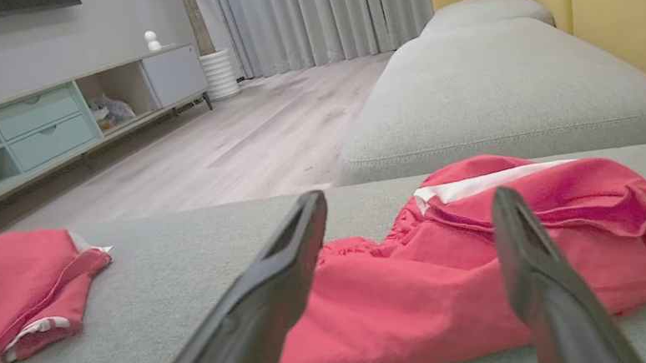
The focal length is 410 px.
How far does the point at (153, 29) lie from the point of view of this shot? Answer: About 3246 mm.
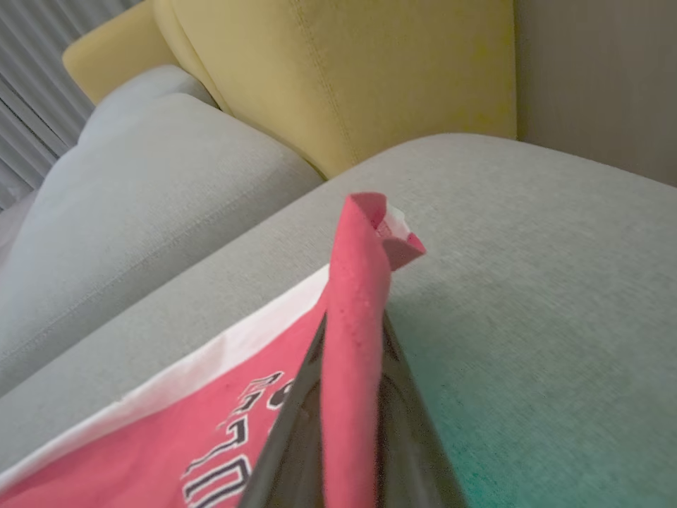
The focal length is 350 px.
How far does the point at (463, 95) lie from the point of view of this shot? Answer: About 467 mm.
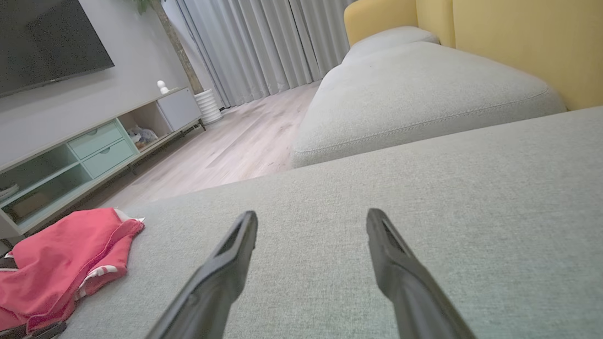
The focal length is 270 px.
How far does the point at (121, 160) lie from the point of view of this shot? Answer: About 2129 mm.
